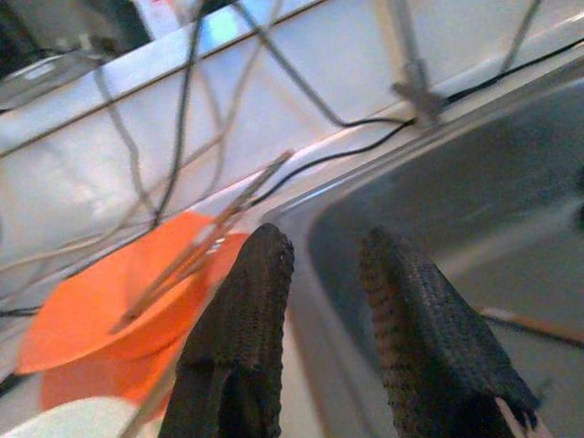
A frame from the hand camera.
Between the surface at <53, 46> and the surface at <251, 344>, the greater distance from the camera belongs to the surface at <53, 46>.
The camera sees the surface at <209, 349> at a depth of 0.063 m.
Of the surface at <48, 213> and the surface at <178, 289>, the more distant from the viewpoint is the surface at <48, 213>.
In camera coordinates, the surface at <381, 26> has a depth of 0.485 m.
